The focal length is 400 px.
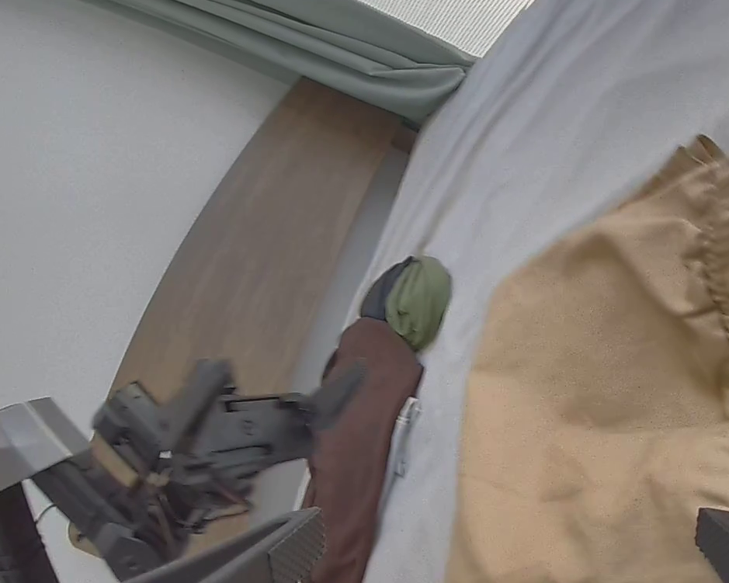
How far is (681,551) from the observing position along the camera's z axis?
82 millimetres

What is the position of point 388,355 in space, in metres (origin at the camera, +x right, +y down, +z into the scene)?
(0.029, 0.081, 0.522)

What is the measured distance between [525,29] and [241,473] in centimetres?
94.0

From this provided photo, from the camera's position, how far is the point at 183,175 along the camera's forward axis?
1.182m

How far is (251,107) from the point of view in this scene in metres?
1.327

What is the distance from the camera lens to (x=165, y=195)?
114.7 cm

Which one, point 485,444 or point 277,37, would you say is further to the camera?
point 277,37

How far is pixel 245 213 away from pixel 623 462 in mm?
1144

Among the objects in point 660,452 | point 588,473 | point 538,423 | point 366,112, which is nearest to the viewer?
point 660,452

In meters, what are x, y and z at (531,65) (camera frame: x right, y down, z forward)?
(0.243, -0.371, 0.560)

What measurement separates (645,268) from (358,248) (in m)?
1.067

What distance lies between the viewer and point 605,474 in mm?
129

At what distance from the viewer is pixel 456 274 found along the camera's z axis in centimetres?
48.4

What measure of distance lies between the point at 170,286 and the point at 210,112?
61.2 cm

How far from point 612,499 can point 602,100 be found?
0.344m

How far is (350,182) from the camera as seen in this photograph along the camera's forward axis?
127.1 centimetres

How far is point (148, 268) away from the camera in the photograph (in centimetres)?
105.6

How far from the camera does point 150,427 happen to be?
23.4 centimetres

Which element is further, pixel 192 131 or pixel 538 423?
pixel 192 131

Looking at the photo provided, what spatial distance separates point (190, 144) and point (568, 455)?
134.6cm

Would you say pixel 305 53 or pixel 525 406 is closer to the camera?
pixel 525 406

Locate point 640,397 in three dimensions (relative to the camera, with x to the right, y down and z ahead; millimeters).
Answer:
(116, 47, 141)

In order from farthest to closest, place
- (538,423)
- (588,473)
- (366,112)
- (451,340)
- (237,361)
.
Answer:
(366,112), (237,361), (451,340), (538,423), (588,473)
